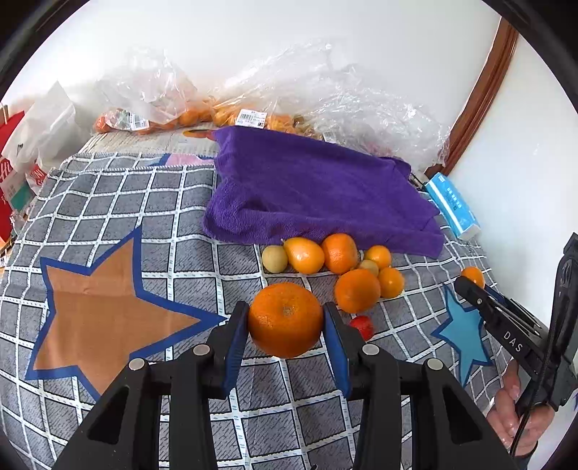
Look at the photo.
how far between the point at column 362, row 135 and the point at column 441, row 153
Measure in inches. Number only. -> 11.3
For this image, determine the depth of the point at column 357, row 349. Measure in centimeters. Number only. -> 7.5
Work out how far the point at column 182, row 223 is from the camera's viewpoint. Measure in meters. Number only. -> 0.202
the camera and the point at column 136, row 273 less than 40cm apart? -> yes
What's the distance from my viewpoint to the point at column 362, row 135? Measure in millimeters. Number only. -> 385
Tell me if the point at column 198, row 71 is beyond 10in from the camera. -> yes
